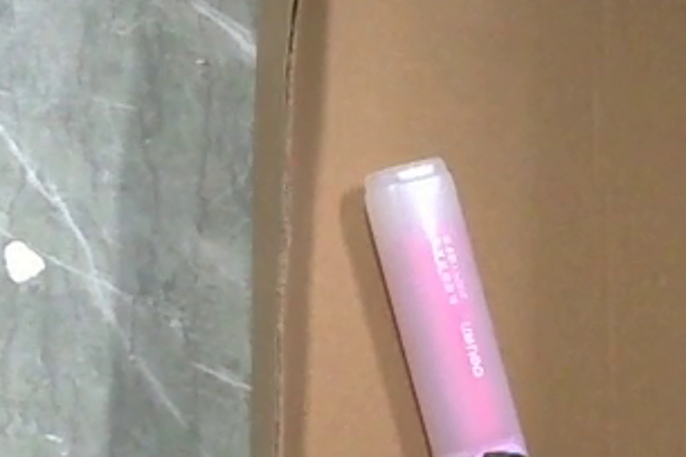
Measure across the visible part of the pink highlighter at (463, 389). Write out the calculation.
Physical size ≈ 2.3 cm
Opposite edges: (419, 402), (508, 378)
Apparent size = √((508 - 419)² + (402 - 378)²) = 92 px
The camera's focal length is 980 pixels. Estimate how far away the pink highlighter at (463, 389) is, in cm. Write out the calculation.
Depth = focal length · physical size / apparent size = 980 · 2.3 / 92 = 24.5 cm
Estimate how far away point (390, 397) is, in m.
0.252
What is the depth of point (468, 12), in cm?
26.3
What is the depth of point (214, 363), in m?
0.247
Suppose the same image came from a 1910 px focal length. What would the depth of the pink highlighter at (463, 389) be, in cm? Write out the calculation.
Depth = focal length · physical size / apparent size = 1910 · 2.3 / 92 = 47.8 cm
